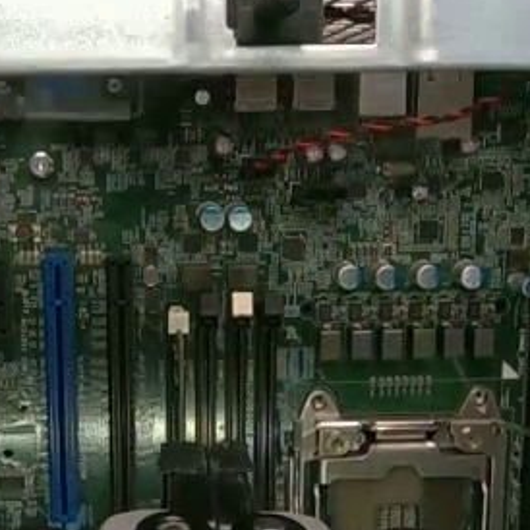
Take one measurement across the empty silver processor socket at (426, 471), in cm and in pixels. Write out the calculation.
Real span ≈ 7.1 cm
Edges: (302, 471), (505, 471)
Span in the image = 505 − 302 = 203 px
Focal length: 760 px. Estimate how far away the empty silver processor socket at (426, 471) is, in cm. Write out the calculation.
Distance = focal length × real span / span in the image = 760 × 7.1 / 203 = 26.6 cm
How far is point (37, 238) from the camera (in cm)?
25.4
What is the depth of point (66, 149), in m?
0.251
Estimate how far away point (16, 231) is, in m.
0.250
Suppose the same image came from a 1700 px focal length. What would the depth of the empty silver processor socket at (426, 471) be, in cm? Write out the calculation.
Distance = focal length × real span / span in the image = 1700 × 7.1 / 203 = 59.5 cm
